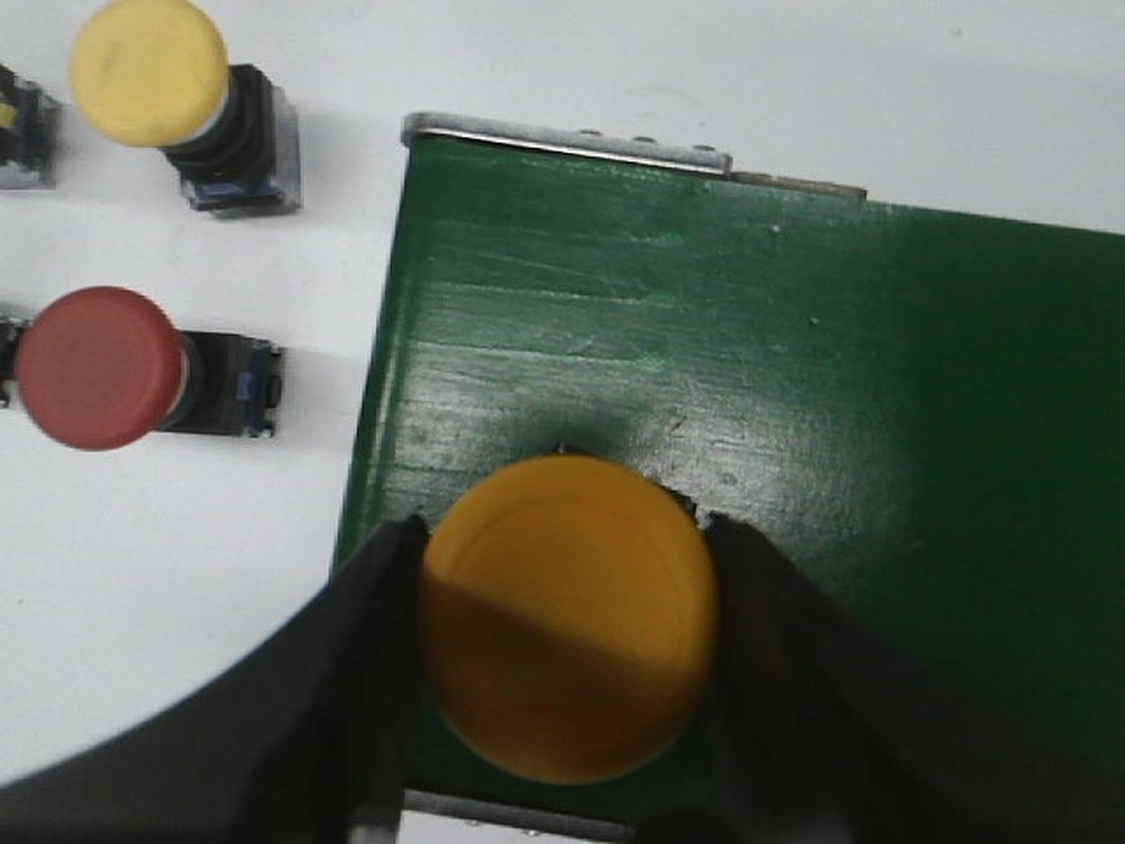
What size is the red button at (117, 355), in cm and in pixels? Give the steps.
Real size ≈ 3.7 cm
Endpoints: (30, 414), (169, 321)
Size in pixels = √((169 - 30)² + (414 - 321)²) = 167 px
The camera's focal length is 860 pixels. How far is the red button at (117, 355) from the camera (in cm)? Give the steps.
Distance from the camera = focal length · real size / size in pixels = 860 · 3.7 / 167 = 19.1 cm
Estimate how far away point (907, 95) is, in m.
0.278
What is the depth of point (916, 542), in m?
0.196
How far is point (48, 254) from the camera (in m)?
0.279
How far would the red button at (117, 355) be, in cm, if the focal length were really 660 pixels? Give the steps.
Distance from the camera = focal length · real size / size in pixels = 660 · 3.7 / 167 = 14.6 cm
